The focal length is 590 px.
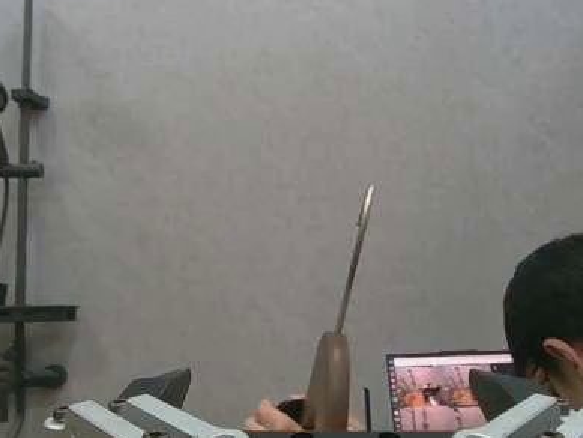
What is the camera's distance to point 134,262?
1550 millimetres

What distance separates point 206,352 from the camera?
1.52 metres

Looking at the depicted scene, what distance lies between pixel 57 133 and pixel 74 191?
167 millimetres

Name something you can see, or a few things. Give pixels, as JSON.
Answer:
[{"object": "hanger hook", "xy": [353, 261]}]

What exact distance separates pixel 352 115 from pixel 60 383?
3.397ft

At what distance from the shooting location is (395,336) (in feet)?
5.01

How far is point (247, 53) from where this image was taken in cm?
162.7

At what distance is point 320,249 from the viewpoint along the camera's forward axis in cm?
155.7

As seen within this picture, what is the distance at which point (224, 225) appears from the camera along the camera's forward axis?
61.60 inches

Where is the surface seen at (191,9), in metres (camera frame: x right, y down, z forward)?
(-0.273, -0.573, 1.642)

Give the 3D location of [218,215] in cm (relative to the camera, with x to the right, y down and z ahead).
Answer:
(-19.2, -0.7, 156.8)

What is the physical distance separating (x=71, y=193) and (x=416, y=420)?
1.05 meters

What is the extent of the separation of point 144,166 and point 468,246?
88.8 centimetres

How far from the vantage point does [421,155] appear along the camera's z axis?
62.63 inches

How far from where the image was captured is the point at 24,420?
4.812 ft
